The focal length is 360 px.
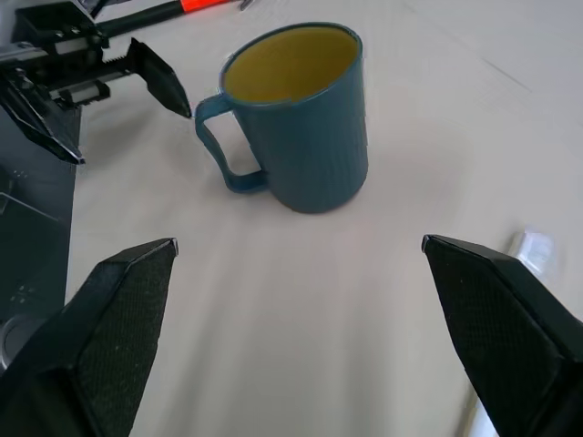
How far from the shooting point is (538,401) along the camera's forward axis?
6.0 cm

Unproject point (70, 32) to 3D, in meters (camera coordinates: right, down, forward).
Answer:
(-0.145, -0.125, 0.239)

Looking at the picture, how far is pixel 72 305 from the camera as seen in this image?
0.07 metres

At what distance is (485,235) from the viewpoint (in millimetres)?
213

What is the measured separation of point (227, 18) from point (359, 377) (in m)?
0.48

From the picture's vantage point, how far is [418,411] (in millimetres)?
164

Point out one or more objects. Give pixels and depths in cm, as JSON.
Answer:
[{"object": "mug", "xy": [306, 117], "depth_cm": 18.6}]

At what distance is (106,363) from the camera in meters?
0.06

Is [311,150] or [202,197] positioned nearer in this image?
[311,150]

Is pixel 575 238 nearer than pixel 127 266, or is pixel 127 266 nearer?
pixel 127 266

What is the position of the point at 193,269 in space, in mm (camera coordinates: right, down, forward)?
(-62, 34, 240)

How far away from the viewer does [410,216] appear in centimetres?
23.3

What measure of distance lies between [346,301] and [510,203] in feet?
0.41

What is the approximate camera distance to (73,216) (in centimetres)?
28.4

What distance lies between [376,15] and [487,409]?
0.45 meters

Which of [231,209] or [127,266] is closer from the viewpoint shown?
[127,266]

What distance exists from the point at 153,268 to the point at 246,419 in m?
0.13

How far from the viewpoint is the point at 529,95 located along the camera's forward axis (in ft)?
0.95
